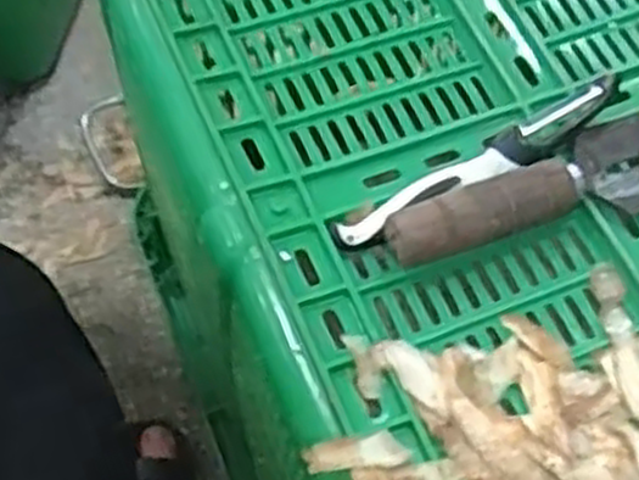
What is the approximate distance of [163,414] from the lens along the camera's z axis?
823mm

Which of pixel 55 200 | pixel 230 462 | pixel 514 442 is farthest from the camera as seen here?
pixel 55 200

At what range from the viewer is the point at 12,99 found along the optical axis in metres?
1.00

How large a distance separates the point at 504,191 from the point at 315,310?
0.356ft

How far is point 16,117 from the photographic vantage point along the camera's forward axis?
99.6 centimetres

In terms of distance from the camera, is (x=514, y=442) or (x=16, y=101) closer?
(x=514, y=442)

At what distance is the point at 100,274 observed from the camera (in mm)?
886

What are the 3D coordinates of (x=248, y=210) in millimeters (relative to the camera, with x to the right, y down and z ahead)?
(-35, -14, 495)

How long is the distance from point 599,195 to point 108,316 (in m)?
0.50

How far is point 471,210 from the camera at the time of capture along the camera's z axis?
0.46 meters

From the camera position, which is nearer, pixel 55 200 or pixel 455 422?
pixel 455 422

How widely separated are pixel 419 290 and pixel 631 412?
0.12 meters

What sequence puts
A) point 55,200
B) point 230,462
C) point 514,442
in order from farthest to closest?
point 55,200, point 230,462, point 514,442

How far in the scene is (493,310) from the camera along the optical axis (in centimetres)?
46.1

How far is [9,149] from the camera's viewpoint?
3.241 ft

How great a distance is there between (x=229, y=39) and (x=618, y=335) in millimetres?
281

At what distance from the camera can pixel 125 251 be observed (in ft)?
2.94

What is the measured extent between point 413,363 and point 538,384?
5.9 centimetres

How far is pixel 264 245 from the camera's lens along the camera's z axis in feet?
1.58

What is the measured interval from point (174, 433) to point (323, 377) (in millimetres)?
404

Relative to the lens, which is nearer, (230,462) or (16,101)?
(230,462)

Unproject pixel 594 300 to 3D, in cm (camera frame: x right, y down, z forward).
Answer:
(13.6, 2.9, 45.8)

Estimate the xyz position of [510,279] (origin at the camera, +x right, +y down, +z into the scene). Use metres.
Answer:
(0.095, 0.020, 0.469)
